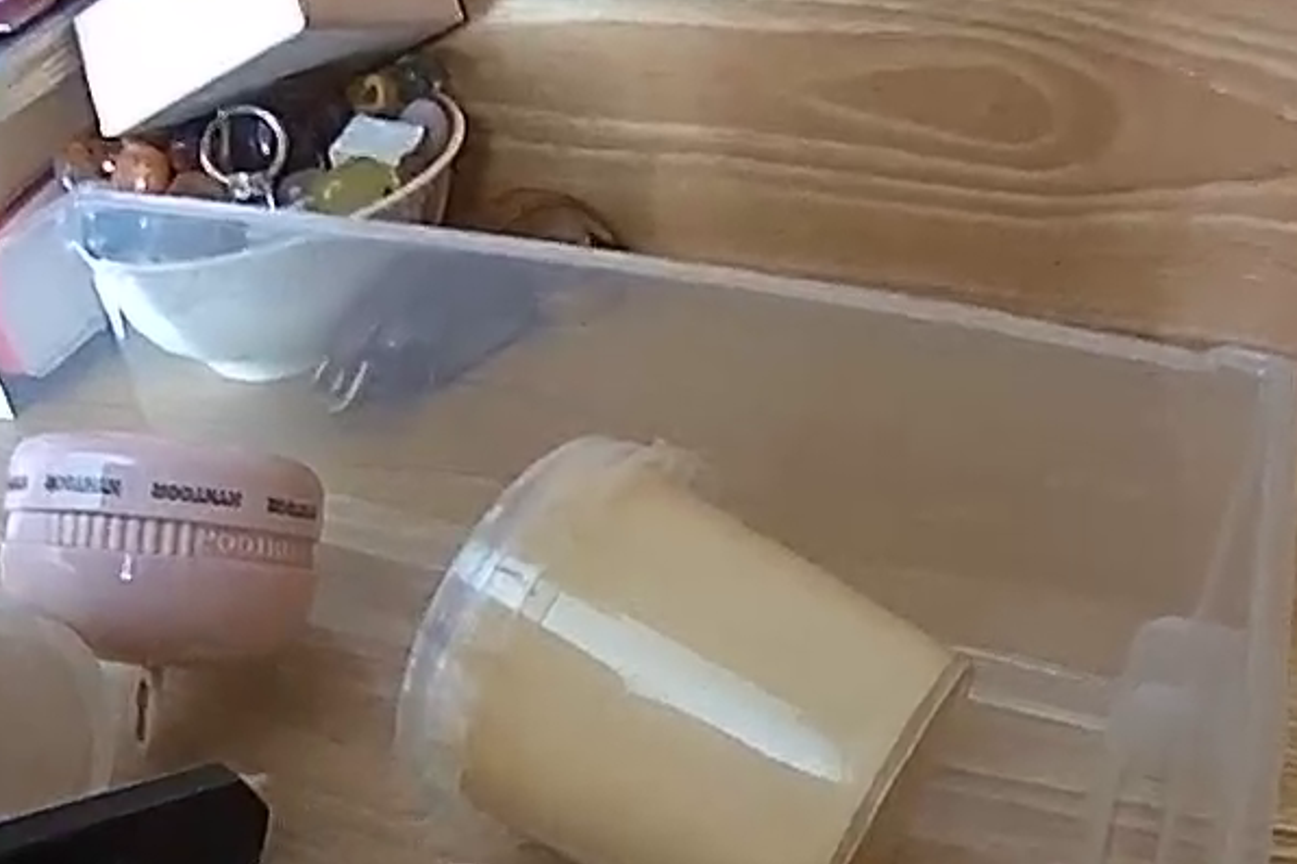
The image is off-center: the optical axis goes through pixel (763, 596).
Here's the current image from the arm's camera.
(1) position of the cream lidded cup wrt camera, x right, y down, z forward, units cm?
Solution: (-0.5, 1.9, 17.8)
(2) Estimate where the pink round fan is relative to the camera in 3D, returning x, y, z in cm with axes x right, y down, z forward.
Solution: (-9.7, -0.9, 21.1)
